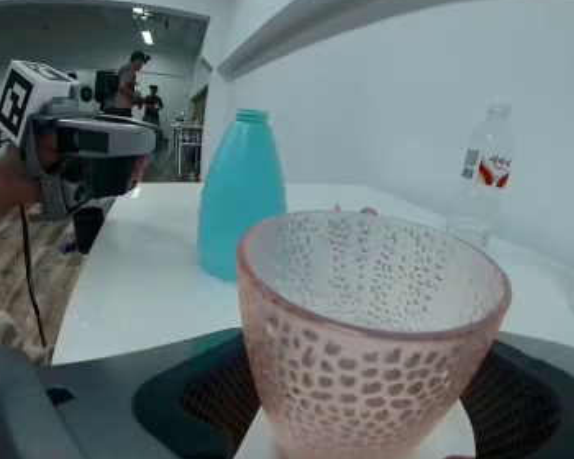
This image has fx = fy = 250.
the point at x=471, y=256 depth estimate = 7 centimetres
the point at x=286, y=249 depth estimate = 9 centimetres
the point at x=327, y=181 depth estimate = 99 centimetres
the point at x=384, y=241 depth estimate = 9 centimetres
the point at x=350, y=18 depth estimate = 77 centimetres
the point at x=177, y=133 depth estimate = 338 centimetres
